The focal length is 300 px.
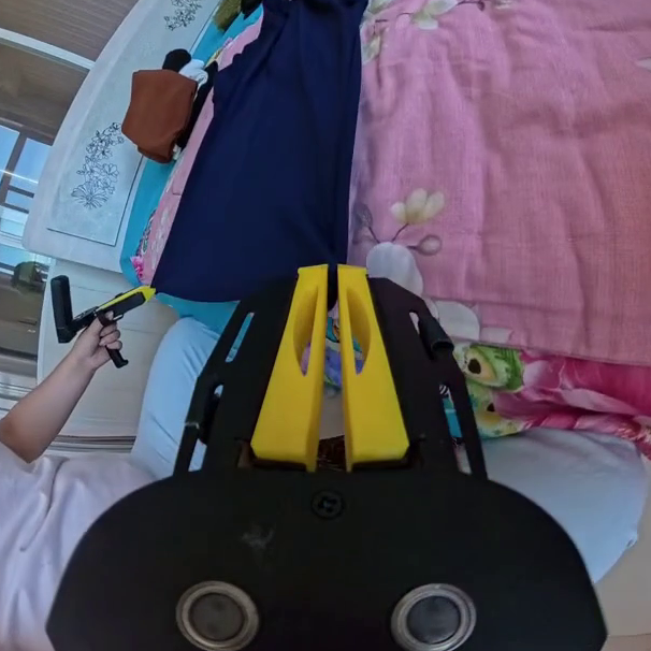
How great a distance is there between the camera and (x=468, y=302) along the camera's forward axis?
0.16m

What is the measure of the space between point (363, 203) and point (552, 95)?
5.83 inches

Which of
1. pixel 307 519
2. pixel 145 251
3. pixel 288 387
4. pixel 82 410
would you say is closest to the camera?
pixel 307 519

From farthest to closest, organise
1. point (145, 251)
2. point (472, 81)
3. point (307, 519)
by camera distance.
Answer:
1. point (145, 251)
2. point (472, 81)
3. point (307, 519)

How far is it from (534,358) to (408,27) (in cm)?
29.0

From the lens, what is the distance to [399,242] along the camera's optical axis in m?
0.19

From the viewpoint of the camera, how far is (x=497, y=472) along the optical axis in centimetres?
15.5

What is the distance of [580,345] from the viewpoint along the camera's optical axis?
118 mm

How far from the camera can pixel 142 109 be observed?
621mm

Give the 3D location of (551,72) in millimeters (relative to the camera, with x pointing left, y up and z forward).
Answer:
(-135, 140, 102)

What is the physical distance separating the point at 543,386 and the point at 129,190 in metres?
1.39

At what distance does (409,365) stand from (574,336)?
10.9cm

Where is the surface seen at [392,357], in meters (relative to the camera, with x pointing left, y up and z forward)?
(-0.018, -0.009, 0.082)

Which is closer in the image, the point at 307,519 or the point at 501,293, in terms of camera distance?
the point at 307,519

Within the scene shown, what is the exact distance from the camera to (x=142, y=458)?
0.38 metres

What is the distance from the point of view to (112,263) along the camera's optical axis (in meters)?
1.03

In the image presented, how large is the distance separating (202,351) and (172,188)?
0.44m

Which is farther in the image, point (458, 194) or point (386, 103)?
point (386, 103)

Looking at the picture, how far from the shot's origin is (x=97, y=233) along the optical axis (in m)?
0.96

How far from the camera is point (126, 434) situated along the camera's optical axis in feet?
4.47

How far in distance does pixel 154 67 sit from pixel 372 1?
131.9 cm

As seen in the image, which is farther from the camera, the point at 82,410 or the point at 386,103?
the point at 82,410

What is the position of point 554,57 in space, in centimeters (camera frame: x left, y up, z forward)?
(-14.1, 15.2, 9.8)
